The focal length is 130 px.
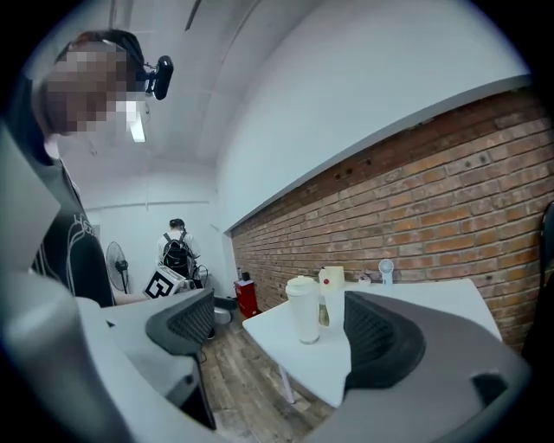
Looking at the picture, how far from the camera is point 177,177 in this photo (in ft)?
6.903

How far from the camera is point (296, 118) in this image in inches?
28.45

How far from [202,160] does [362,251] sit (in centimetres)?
317.2

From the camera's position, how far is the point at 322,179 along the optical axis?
2.600ft

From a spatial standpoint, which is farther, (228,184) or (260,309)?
(228,184)

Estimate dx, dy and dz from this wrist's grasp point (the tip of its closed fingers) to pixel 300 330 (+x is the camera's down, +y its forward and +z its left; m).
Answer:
(0.248, 0.203, -0.074)

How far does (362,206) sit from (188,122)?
8.374ft

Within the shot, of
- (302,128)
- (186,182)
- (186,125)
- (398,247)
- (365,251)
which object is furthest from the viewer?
(186,182)

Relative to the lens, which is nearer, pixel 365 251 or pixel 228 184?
pixel 365 251

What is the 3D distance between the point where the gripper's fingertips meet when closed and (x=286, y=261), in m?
1.078

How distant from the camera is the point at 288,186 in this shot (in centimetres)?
87.3

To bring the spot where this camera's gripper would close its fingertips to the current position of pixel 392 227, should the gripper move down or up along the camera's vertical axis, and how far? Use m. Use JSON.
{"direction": "up", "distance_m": 0.037}

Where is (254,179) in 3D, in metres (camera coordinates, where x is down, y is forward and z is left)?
(-0.439, 1.225, 0.226)

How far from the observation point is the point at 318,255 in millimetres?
859

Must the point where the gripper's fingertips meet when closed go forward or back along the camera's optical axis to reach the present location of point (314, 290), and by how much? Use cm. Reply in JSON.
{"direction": "forward", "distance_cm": 21.3}

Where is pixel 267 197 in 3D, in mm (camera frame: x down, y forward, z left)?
(-222, 1064, 84)

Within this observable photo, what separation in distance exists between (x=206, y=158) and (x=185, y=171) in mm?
539

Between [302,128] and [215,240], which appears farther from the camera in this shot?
[215,240]

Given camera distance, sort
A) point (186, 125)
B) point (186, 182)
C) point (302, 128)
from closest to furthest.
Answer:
point (302, 128), point (186, 125), point (186, 182)

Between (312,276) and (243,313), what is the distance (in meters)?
1.514

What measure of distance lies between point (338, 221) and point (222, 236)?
2195mm

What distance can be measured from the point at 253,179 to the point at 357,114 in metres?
1.004

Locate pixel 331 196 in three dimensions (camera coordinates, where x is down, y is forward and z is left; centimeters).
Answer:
(-16.9, 75.3, -33.3)

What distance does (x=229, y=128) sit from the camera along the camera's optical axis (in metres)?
1.793

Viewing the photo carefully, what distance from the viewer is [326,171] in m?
0.759

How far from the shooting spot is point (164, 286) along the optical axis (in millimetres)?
187

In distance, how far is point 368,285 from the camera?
53.4 centimetres
